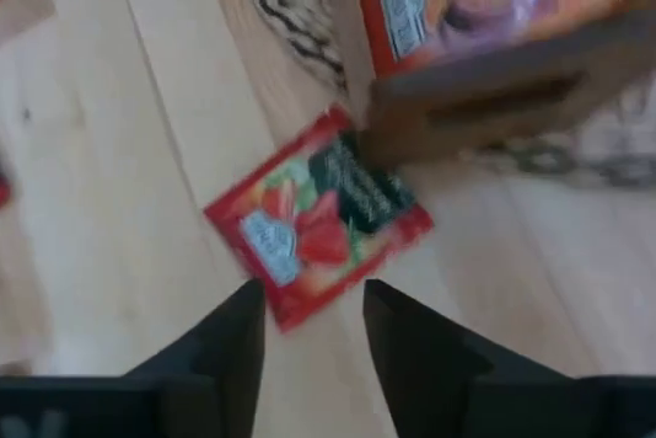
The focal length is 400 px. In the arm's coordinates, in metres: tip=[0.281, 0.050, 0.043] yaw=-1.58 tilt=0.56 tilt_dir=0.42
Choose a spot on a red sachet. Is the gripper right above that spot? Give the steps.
Red sachet: pixel (318, 220)
Where the gripper would land: (336, 288)
Gap right in the image ~ -0.006 m
Gap up in the image ~ 0.027 m
Image right, in the arm's axes = (cos(yaw), sin(yaw)) = (cos(-1.58), sin(-1.58)) = (-0.009, -1.000)
Image up, in the arm's axes = (-sin(yaw), cos(yaw)) = (1.000, -0.009)
Move = gap right * image right + gap up * image up = -0.006 * (-0.009, -1.000) + 0.027 * (1.000, -0.009) = (0.027, 0.006) m
Target = tip + move = (0.281, 0.050) + (0.027, 0.006) = (0.308, 0.056) m
Distance to move = sqrt(0.027**2 + 0.006**2) = 0.028 m
Lined up (within 0.02 m)? 0.028 >= 0.02, so no
